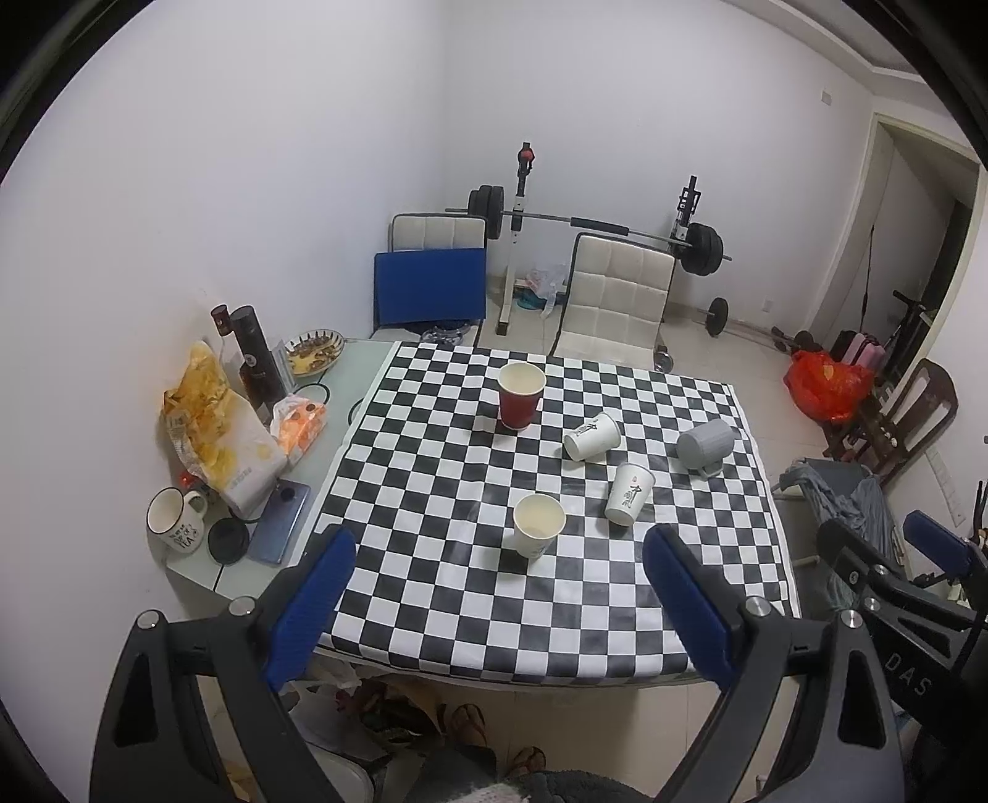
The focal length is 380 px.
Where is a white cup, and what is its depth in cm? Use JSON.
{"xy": [539, 535], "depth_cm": 50.2}
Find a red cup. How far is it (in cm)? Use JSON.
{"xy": [520, 396], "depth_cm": 65.9}
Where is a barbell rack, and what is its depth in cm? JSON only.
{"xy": [593, 223], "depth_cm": 191.4}
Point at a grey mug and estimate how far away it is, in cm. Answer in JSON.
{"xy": [706, 445], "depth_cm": 64.1}
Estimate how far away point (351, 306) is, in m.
1.224
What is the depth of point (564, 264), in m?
2.339
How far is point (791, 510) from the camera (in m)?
1.413
